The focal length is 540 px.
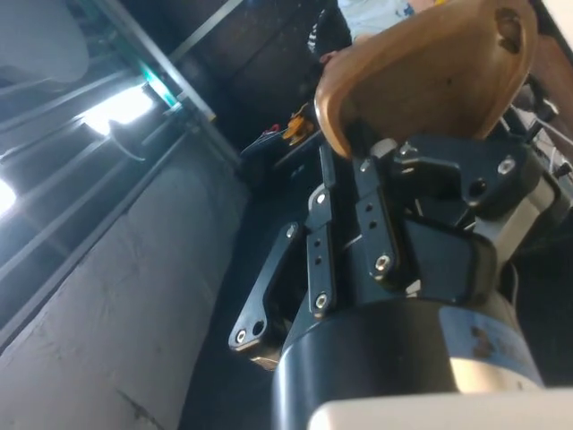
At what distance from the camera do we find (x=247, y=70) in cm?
508.6

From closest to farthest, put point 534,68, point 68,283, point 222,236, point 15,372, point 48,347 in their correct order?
point 534,68, point 15,372, point 48,347, point 68,283, point 222,236

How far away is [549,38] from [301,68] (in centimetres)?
438.9

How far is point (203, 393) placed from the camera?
266.0 cm

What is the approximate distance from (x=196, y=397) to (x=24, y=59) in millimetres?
2044

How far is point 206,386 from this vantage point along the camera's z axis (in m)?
2.699

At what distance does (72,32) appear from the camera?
3399 millimetres

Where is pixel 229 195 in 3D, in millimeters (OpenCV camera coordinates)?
(-518, -254, 4743)

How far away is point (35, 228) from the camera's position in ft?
8.414

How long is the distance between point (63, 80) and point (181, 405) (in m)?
2.067

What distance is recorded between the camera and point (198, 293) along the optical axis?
3.329 metres

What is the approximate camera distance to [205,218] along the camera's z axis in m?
4.058

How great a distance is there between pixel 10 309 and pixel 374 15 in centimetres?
174.9

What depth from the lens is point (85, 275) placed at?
2.576m

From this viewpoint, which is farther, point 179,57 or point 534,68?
point 179,57

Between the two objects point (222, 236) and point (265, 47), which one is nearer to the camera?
point (222, 236)

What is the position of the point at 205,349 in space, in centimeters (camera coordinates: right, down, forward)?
(-46.8, 70.0, 305.4)
